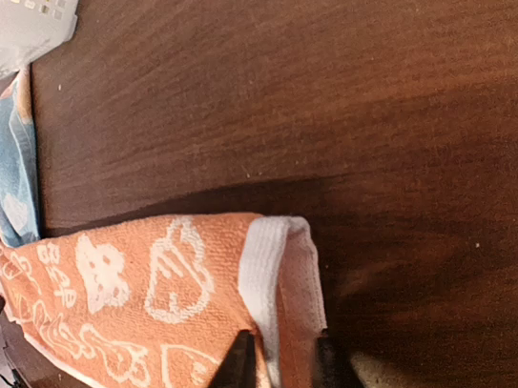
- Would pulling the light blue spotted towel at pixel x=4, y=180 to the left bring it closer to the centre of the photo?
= no
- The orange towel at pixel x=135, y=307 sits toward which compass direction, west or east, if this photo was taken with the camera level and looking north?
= west
